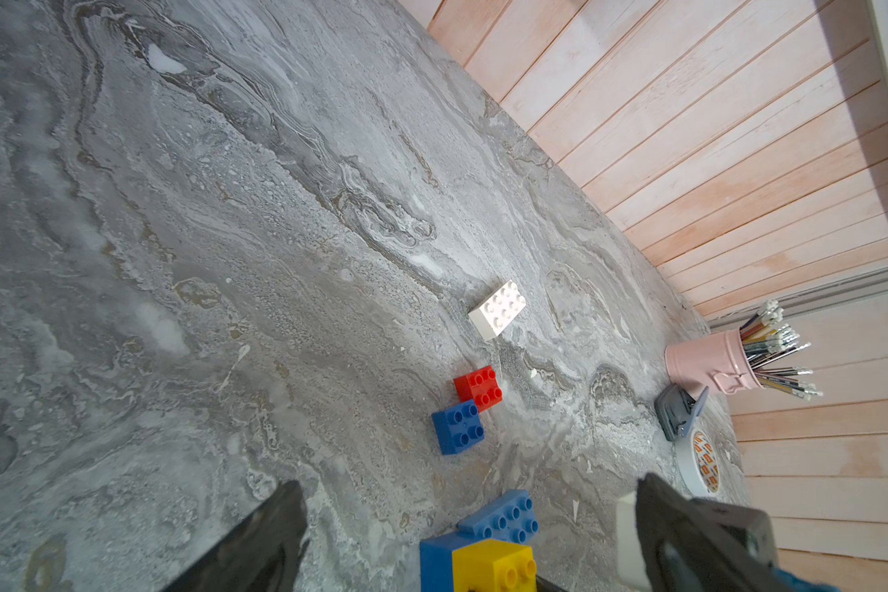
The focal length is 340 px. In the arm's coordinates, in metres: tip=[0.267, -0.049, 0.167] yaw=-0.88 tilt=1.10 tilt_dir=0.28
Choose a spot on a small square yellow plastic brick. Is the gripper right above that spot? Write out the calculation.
Small square yellow plastic brick: at (494, 566)
Going straight down, the gripper lands at: (312, 490)
Gap right in the picture ≈ 0.084 m
Gap up in the picture ≈ -0.035 m
Picture right, in the arm's axes = (cos(yaw), sin(yaw)) = (cos(-0.88), sin(-0.88)) = (0.637, -0.771)
Picture up, in the arm's axes = (-sin(yaw), cos(yaw)) = (0.771, 0.637)
Move = gap right * picture right + gap up * picture up = 0.084 * (0.637, -0.771) + (-0.035) * (0.771, 0.637) = (0.027, -0.087) m
Goal = tip + move = (0.267, -0.049) + (0.027, -0.087) = (0.294, -0.136) m
Distance to move = sqrt(0.027^2 + (-0.087)^2) = 0.091 m
Lined up (within 0.02 m)? 0.091 >= 0.02, so no
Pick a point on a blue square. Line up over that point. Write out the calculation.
Blue square: at (457, 424)
Going straight down, the gripper lands at: (312, 490)
Gap right in the picture ≈ 0.093 m
Gap up in the picture ≈ 0.041 m
Picture right, in the arm's axes = (cos(yaw), sin(yaw)) = (cos(-0.88), sin(-0.88)) = (0.637, -0.771)
Picture up, in the arm's axes = (-sin(yaw), cos(yaw)) = (0.771, 0.637)
Move = gap right * picture right + gap up * picture up = 0.093 * (0.637, -0.771) + 0.041 * (0.771, 0.637) = (0.091, -0.046) m
Goal = tip + move = (0.267, -0.049) + (0.091, -0.046) = (0.358, -0.095) m
Distance to move = sqrt(0.091^2 + (-0.046)^2) = 0.102 m
Lined up before moving (within 0.02 m)? 0.102 >= 0.02, so no
